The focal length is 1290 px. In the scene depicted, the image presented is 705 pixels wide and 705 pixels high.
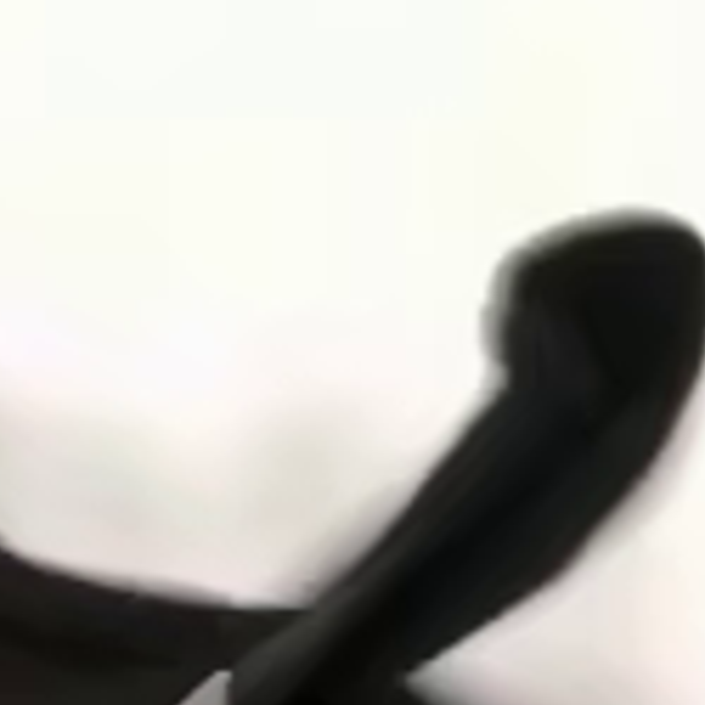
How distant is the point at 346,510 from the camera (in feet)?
1.189

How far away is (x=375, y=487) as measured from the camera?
1.167 feet

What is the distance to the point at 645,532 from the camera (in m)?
0.316

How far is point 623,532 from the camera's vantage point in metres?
0.319

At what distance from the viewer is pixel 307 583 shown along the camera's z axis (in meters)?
0.374

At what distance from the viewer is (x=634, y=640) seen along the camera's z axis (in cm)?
32.1

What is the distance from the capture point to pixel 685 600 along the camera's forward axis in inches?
12.32
